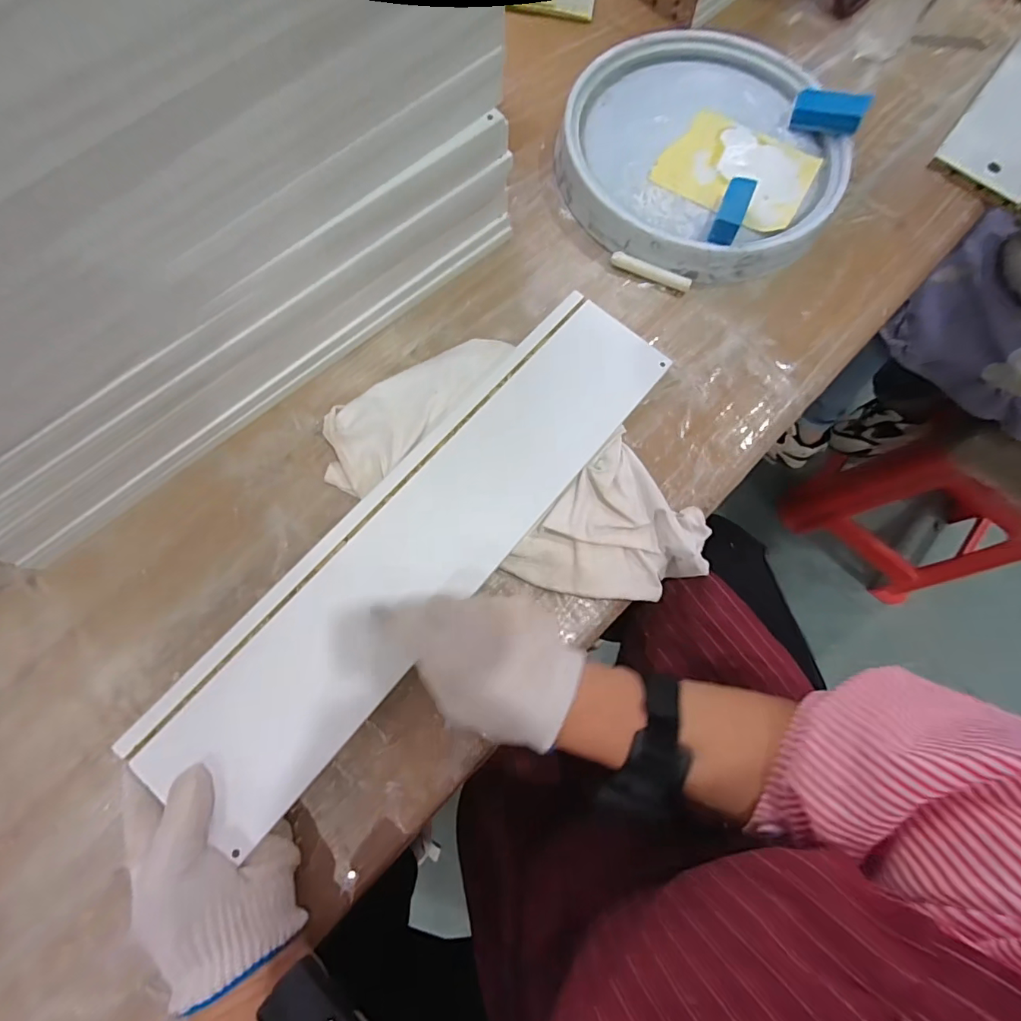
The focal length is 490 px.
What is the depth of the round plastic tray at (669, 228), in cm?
51.0
